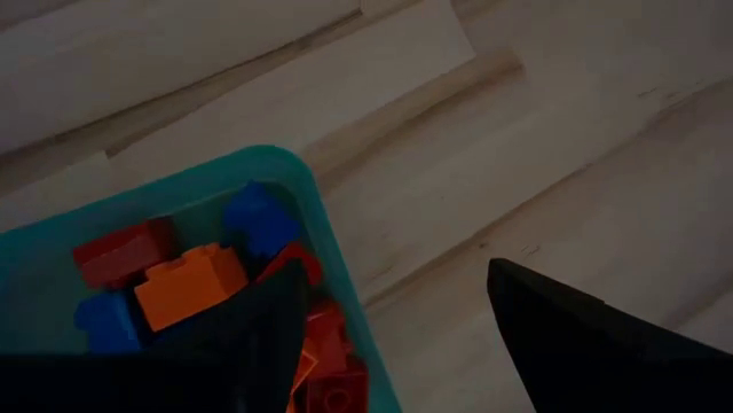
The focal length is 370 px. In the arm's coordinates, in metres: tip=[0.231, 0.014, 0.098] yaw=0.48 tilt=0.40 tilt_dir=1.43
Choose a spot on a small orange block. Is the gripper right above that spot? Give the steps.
Small orange block: at (197, 280)
Going straight down, the gripper lands at: (343, 239)
Offset right in the picture ~ -0.066 m
Offset up in the picture ~ -0.008 m
Picture right, in the arm's axes = (cos(yaw), sin(yaw)) = (cos(0.48), sin(0.48)) = (0.887, 0.462)
Picture up, in the arm's axes = (-sin(yaw), cos(yaw)) = (-0.462, 0.887)
Move = offset right * picture right + offset up * picture up = -0.066 * (0.887, 0.462) + (-0.008) * (-0.462, 0.887) = (-0.055, -0.038) m
New position = tip + move = (0.231, 0.014) + (-0.055, -0.038) = (0.176, -0.024) m
Distance to move = sqrt((-0.055)**2 + (-0.038)**2) = 0.067 m
Lined up (within 0.02 m)? 0.067 >= 0.02, so no
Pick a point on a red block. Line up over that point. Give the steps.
Red block: at (120, 254)
Going straight down, the gripper lands at: (343, 239)
Offset right in the picture ~ -0.102 m
Offset up in the picture ~ 0.000 m
Picture right, in the arm's axes = (cos(yaw), sin(yaw)) = (cos(0.48), sin(0.48)) = (0.887, 0.462)
Picture up, in the arm's axes = (-sin(yaw), cos(yaw)) = (-0.462, 0.887)
Move = offset right * picture right + offset up * picture up = -0.102 * (0.887, 0.462) + 0.000 * (-0.462, 0.887) = (-0.090, -0.047) m
New position = tip + move = (0.231, 0.014) + (-0.090, -0.047) = (0.141, -0.033) m
Distance to move = sqrt((-0.090)**2 + (-0.047)**2) = 0.102 m
Lined up before moving (within 0.02 m)? 0.102 >= 0.02, so no
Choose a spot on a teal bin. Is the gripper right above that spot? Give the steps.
Teal bin: at (44, 290)
Going straight down, the gripper lands at: (343, 239)
Offset right in the picture ~ -0.141 m
Offset up in the picture ~ -0.018 m
Picture right, in the arm's axes = (cos(yaw), sin(yaw)) = (cos(0.48), sin(0.48)) = (0.887, 0.462)
Picture up, in the arm's axes = (-sin(yaw), cos(yaw)) = (-0.462, 0.887)
Move = offset right * picture right + offset up * picture up = -0.141 * (0.887, 0.462) + (-0.018) * (-0.462, 0.887) = (-0.117, -0.081) m
New position = tip + move = (0.231, 0.014) + (-0.117, -0.081) = (0.114, -0.067) m
Distance to move = sqrt((-0.117)**2 + (-0.081)**2) = 0.142 m
Lined up (within 0.02 m)? 0.142 >= 0.02, so no
